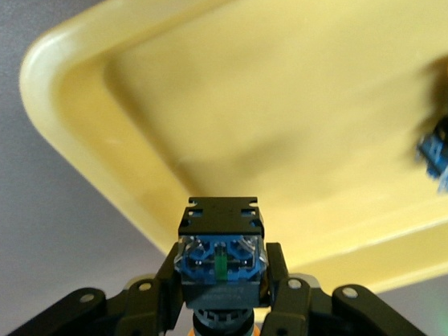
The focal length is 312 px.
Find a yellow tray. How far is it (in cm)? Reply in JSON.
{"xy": [269, 104], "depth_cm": 16.9}
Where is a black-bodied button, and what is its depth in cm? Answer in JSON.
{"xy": [221, 259], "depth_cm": 12.4}
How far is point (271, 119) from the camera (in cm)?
17.5
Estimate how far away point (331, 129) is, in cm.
18.3
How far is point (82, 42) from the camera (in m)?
0.12
